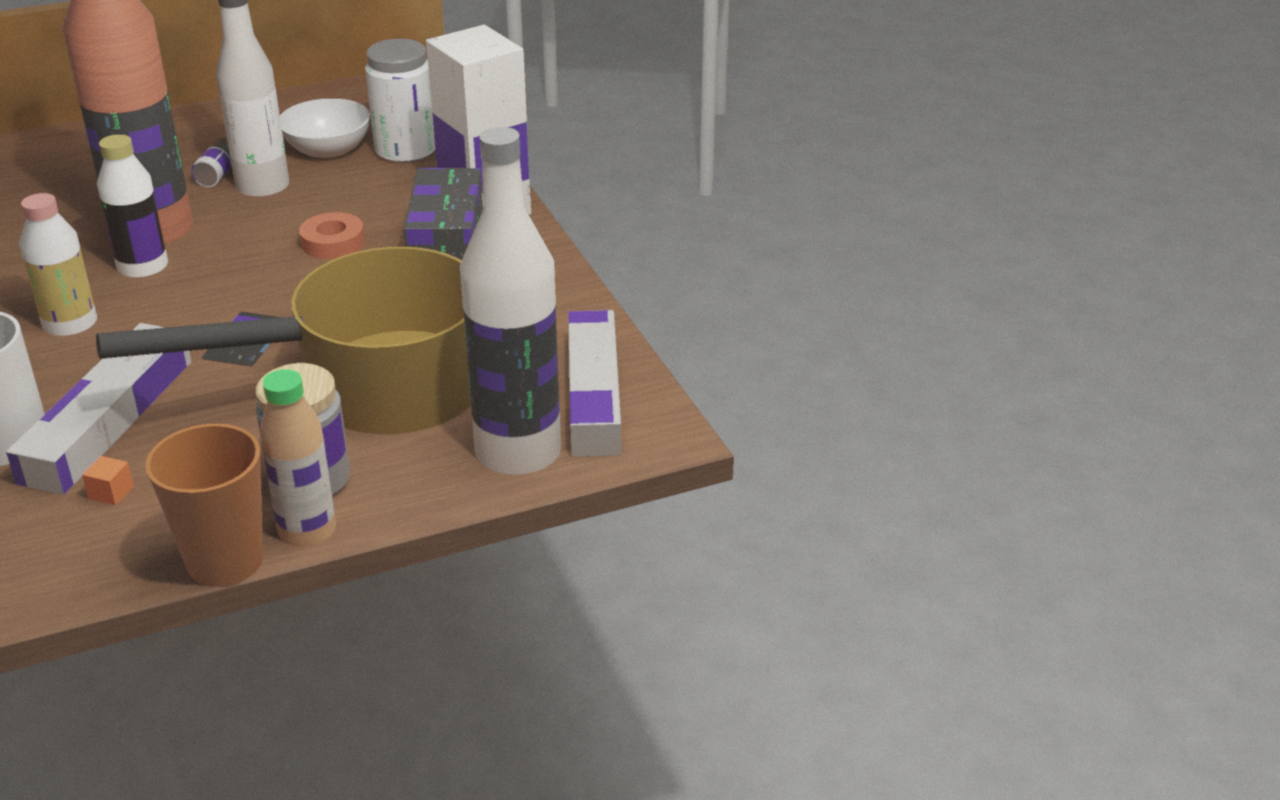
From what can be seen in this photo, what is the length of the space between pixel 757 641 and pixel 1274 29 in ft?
8.42

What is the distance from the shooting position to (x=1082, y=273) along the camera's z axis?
287.3 centimetres

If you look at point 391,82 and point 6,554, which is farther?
point 391,82

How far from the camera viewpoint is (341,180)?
175.3 centimetres

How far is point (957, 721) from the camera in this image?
197.3 centimetres

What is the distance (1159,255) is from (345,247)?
1855 millimetres

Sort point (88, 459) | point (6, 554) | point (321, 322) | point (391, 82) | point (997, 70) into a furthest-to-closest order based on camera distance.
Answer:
point (997, 70), point (391, 82), point (321, 322), point (88, 459), point (6, 554)

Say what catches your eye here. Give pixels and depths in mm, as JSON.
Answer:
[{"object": "jar", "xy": [400, 100], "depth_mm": 1736}, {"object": "bottle", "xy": [55, 268], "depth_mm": 1451}]

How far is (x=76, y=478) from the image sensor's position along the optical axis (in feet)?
4.29

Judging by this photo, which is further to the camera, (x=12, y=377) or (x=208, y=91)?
(x=208, y=91)

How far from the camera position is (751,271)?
2.88 meters

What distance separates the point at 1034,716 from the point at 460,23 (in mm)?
2507

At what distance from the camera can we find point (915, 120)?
11.166 ft

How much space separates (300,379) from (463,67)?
495 millimetres

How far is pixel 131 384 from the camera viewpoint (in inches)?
53.70

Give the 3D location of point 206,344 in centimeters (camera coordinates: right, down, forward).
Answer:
(-36.9, -4.7, 130.5)

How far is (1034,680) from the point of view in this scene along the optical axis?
2.03 m

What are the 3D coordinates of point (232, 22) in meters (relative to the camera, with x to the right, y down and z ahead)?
(-0.431, -0.399, 1.619)
